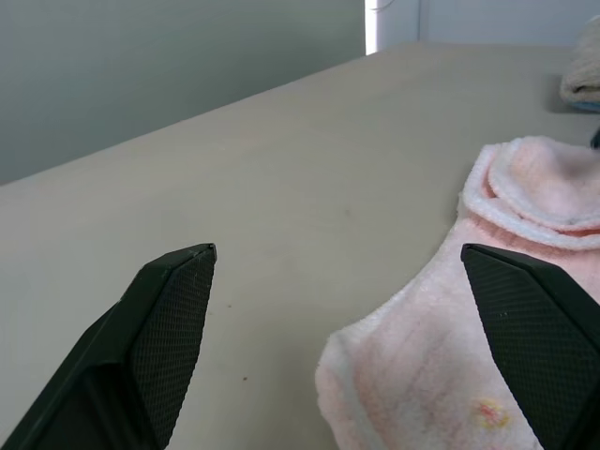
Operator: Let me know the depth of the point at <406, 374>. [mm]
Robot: 161
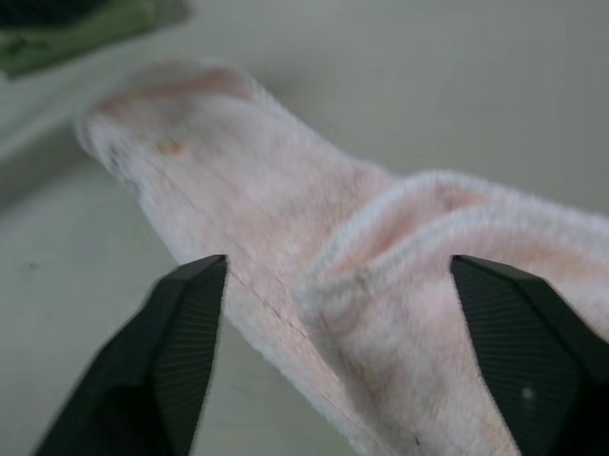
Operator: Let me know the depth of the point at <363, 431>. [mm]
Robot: 123
